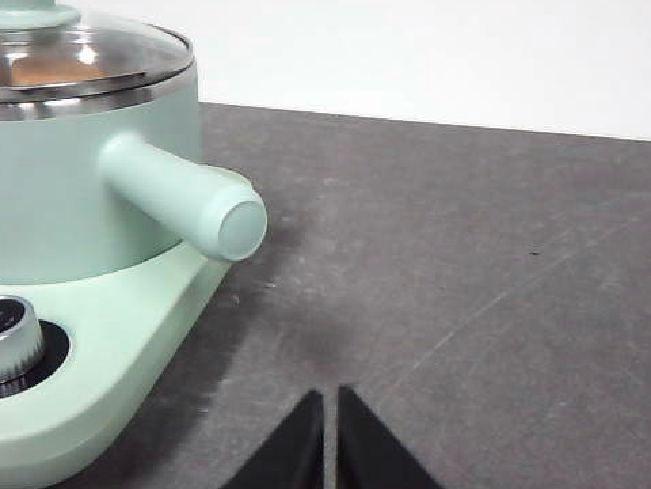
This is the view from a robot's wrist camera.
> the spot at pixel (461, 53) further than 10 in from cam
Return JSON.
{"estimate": true}
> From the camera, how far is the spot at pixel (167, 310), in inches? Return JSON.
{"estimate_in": 10.9}
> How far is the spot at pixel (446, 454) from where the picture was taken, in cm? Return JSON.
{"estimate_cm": 27.9}
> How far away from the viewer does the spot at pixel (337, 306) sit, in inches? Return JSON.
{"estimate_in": 15.0}
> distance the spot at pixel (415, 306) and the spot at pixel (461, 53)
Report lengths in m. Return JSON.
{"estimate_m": 0.384}
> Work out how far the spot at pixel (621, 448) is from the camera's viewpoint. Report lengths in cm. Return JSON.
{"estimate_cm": 28.6}
